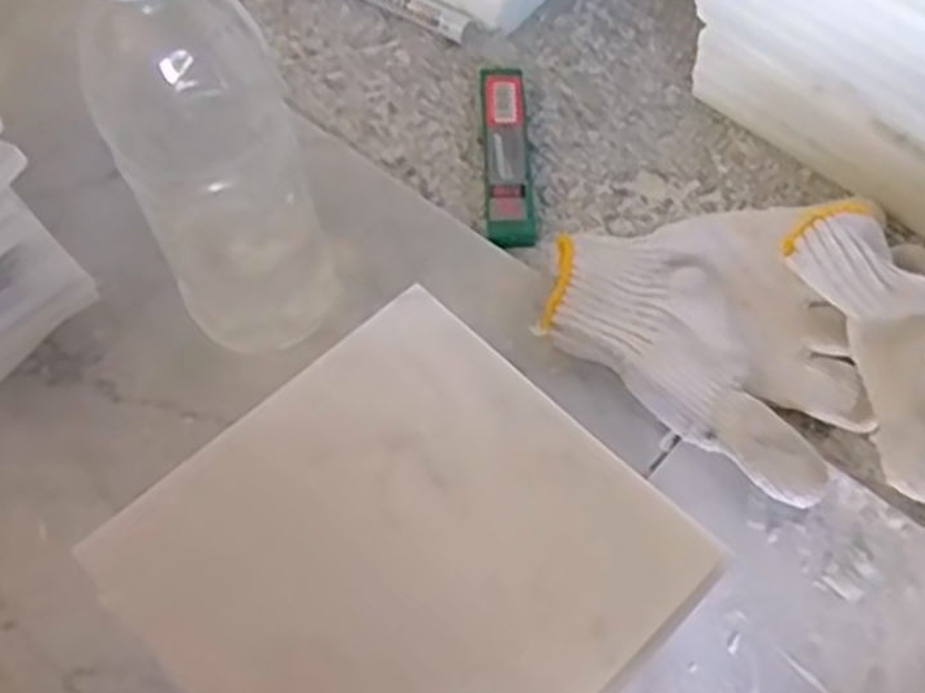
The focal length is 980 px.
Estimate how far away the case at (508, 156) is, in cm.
50.0
